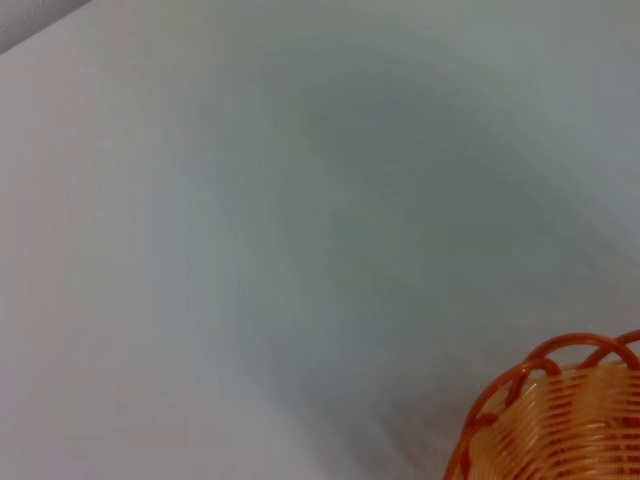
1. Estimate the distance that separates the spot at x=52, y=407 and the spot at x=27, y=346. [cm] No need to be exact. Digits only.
3
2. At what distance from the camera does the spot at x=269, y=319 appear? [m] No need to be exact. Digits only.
0.24
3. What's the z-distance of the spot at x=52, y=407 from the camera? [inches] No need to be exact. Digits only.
9
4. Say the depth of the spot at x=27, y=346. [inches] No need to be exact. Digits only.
9
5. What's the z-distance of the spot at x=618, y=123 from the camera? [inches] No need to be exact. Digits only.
11
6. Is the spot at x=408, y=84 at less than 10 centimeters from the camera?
No
